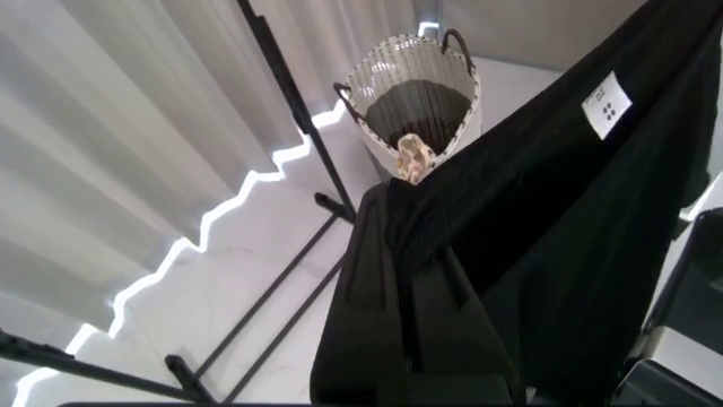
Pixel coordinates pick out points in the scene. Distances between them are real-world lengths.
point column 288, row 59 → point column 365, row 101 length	48 centimetres
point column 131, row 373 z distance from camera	117 centimetres
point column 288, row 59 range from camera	143 centimetres
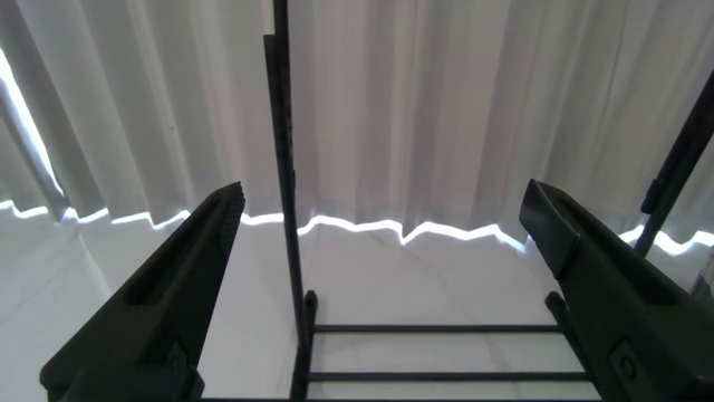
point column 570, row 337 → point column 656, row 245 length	69 centimetres
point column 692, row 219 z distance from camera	129 centimetres
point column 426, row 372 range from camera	89 centimetres
